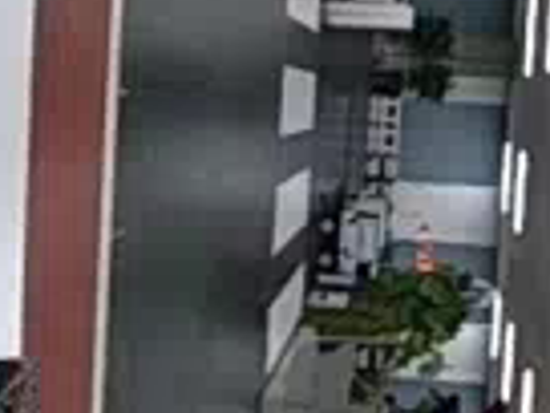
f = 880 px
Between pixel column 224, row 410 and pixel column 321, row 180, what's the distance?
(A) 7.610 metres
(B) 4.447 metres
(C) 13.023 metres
B

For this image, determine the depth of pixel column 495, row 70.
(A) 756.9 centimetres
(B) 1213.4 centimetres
B

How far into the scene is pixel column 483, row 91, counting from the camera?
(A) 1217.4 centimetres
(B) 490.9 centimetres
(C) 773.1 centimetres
A

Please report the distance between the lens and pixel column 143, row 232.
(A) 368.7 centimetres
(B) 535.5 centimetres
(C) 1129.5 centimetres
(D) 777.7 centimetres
A

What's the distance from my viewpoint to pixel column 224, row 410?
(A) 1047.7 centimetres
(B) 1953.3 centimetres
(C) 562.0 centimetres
C

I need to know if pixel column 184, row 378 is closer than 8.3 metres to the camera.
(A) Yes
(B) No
A

